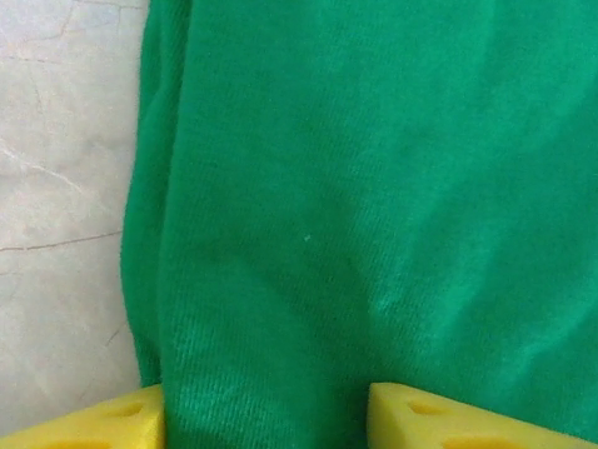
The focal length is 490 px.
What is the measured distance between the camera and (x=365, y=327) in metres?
0.10

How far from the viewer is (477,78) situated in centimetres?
12.4

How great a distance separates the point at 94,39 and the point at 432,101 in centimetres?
7.6

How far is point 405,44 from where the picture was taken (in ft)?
0.38

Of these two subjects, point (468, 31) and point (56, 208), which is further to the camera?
point (468, 31)

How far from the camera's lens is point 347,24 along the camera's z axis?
10.9cm

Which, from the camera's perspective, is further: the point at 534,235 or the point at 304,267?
the point at 534,235

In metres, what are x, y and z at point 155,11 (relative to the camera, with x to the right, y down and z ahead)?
(-0.029, -0.043, 0.097)

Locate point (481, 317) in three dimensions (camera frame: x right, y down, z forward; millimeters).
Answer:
(41, 21, 113)

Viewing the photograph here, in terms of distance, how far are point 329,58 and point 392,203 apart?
0.03 metres

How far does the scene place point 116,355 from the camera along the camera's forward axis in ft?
0.30

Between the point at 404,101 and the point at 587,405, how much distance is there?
3.38 inches

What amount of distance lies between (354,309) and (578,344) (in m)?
0.06

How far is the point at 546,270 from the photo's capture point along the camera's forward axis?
12.4cm

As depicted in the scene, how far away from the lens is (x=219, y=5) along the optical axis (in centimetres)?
9.7

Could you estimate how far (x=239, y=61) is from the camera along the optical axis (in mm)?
97

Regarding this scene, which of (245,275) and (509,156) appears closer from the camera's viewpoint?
(245,275)

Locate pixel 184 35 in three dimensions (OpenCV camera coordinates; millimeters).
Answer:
(-23, -38, 97)

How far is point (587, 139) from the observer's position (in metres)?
0.14
